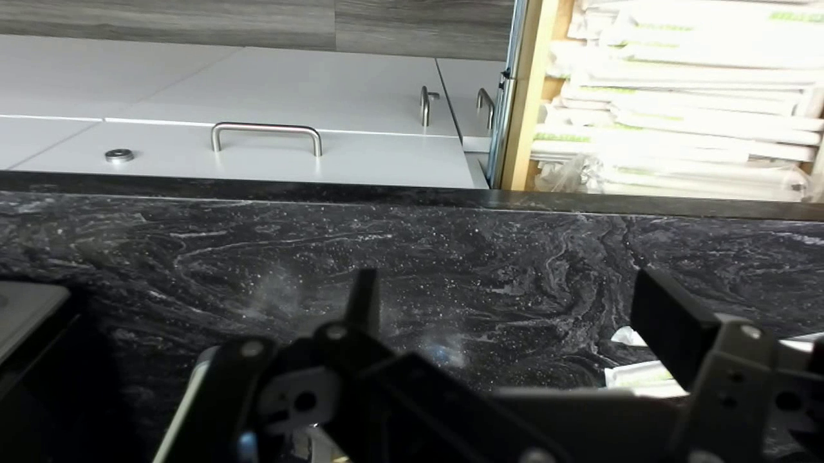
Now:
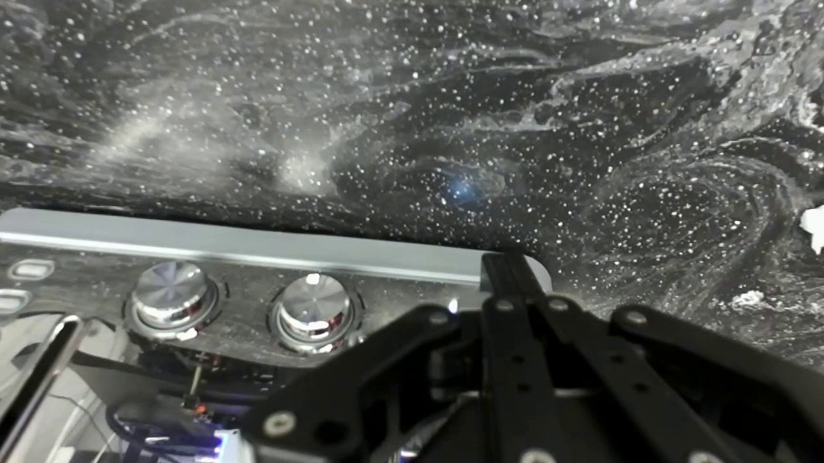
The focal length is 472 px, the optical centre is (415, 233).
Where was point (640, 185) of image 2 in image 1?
[528, 369]
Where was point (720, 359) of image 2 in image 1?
on the gripper
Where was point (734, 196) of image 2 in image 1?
[568, 378]
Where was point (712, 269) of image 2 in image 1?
hidden
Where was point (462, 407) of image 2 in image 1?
on the gripper
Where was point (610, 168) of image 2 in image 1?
[516, 360]
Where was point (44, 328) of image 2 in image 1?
hidden
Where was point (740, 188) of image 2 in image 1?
[571, 375]
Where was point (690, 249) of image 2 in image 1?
hidden
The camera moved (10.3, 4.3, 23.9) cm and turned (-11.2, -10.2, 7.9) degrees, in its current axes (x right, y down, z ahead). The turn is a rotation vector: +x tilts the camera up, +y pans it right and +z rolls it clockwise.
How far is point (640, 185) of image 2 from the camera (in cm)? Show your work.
Match in image 1: (528, 369)
Lens distortion: small
Without the rotation = (528, 369) rotated by (11.2, 10.2, -7.9) degrees = (628, 256)
Disparity in y = 256 - 185 = 71 px
Pixels from centre = 256 - 233 = 23 px
Depth = (focal length * move down - pixels from centre * move ahead) / disparity = (472 * 4.3 - 23 * 23.9) / 71 = (2029.6 - 549.7) / 71 = 1479.9 / 71 = 20.8 cm
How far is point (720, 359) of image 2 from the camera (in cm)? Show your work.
Match in image 1: it moves with the camera, so can't triangulate
Depth by eye ≈ 10.3 cm
